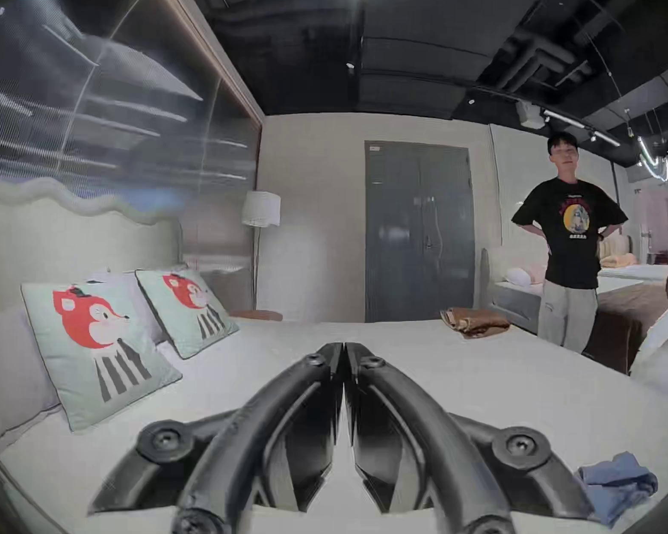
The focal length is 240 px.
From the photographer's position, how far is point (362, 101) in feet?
8.44

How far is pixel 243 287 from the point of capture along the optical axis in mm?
2568

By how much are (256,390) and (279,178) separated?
8.947 ft

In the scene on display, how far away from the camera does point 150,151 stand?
3.527 feet

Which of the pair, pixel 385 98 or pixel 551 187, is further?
pixel 385 98

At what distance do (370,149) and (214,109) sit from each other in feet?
6.29

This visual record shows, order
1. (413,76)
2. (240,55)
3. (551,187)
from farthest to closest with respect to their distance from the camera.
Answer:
(240,55)
(413,76)
(551,187)

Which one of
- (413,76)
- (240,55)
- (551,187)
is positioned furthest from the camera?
(240,55)

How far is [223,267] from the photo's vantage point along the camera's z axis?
2.15 meters

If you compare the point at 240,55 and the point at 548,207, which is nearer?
the point at 548,207

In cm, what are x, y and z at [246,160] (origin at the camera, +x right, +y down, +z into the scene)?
(-104.8, -121.8, 255.5)

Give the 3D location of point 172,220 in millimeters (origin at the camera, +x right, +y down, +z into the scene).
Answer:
(-1029, -268, 1318)

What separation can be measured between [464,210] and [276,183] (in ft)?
8.03

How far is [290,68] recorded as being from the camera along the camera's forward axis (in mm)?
2774

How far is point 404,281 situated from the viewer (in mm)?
2902

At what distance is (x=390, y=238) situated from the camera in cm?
287.3

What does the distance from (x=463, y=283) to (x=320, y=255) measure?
187.5cm

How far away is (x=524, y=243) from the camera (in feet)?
9.01

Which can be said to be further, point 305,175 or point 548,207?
point 305,175

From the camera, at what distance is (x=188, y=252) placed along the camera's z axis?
5.237 ft

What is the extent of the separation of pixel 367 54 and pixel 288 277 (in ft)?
8.54

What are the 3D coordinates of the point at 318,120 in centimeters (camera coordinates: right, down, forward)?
(-23.0, -192.5, 281.8)

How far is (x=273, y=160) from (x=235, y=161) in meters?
0.70
